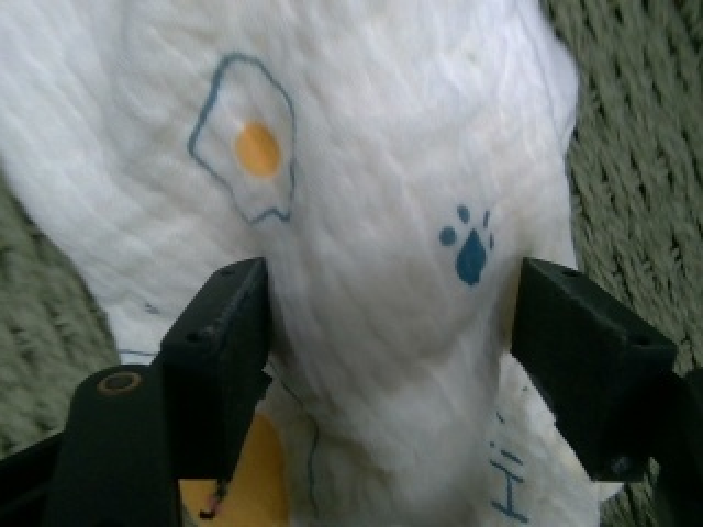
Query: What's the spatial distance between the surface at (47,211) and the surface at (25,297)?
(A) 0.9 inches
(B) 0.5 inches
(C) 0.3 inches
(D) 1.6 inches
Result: A
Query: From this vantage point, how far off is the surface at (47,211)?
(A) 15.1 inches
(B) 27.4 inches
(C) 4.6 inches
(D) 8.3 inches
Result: C
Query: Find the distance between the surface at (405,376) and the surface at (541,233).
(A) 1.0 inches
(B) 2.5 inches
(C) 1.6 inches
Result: C
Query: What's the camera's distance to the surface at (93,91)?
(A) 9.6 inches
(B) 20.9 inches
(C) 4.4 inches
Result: C
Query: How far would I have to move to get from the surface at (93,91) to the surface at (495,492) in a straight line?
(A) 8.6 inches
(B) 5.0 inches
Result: B
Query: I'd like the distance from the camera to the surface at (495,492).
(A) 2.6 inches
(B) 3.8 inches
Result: B
